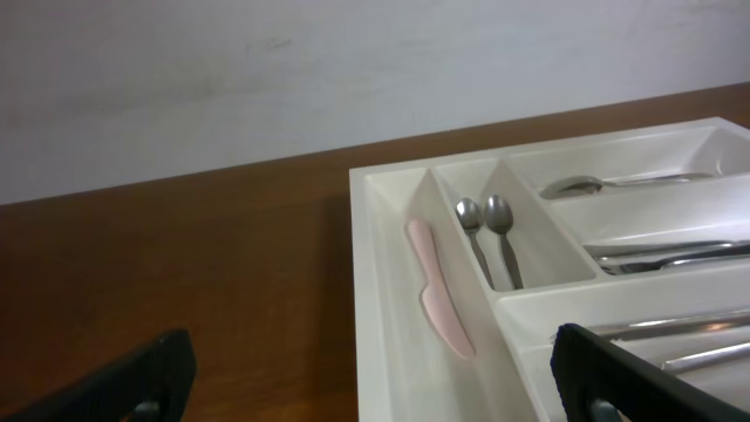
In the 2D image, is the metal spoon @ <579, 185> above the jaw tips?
Yes.
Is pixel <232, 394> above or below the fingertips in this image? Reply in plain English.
In the image, pixel <232, 394> is below the fingertips.
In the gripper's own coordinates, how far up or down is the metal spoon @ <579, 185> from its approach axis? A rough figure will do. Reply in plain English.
The up/down offset of the metal spoon @ <579, 185> from the tool axis, in the end effector's frame, is 0.09 meters down.
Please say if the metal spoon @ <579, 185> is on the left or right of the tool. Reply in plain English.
To grasp the metal spoon @ <579, 185>, the jaws have to slide right.
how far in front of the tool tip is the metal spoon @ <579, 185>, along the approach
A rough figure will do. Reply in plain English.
In the pointing direction, the distance still to close between the jaws and the metal spoon @ <579, 185> is 0.33 meters.
